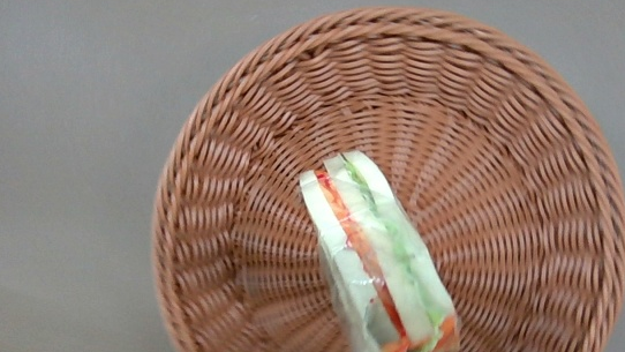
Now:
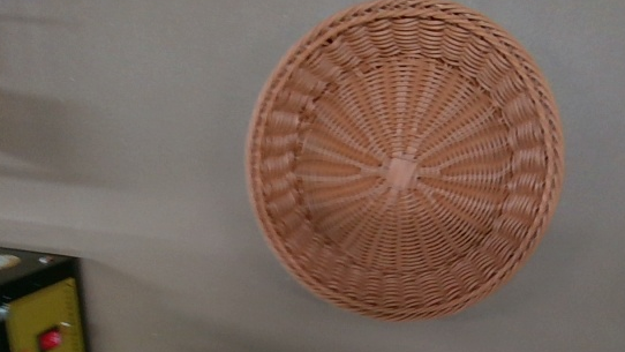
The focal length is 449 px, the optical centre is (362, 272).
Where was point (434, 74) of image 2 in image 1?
[451, 130]
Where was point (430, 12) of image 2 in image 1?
[464, 38]
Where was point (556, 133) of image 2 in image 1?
[621, 237]
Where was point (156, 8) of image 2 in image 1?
out of view
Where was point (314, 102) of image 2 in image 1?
[275, 139]
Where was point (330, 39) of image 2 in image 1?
[311, 52]
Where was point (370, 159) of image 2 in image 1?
hidden
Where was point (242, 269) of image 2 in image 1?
out of view
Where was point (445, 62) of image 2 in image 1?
[469, 118]
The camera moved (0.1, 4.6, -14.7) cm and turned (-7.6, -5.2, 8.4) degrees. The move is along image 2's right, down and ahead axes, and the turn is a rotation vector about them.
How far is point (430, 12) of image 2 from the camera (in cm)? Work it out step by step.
Same point in image 1: (464, 38)
Lens distortion: small
Without the rotation = (464, 38) rotated by (7.6, 5.2, -8.4) degrees = (474, -68)
Shift in y = -68 − 12 = -80 px
Pixels from centre = -68 − 272 = -340 px
Depth = (focal length × move down − pixels from centre × move ahead) ÷ shift = (449 × 4.6 − (-340) × (-14.7)) ÷ (-80) = (2065.4 − 4998) ÷ (-80) = -2932.6 ÷ (-80) = 36.7 cm
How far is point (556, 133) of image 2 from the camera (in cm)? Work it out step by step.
Same point in image 1: (621, 237)
Lens distortion: small
Without the rotation = (621, 237) rotated by (7.6, 5.2, -8.4) degrees = (673, 128)
Shift in x = 673 − 556 = 117 px
Pixels from centre = 673 − 362 = 311 px
Depth = (focal length × move right − pixels from centre × move ahead) ÷ shift = (449 × 0.1 − 311 × (-14.7)) ÷ 117 = (44.9 − (-4571.7)) ÷ 117 = 4616.6 ÷ 117 = 39.5 cm
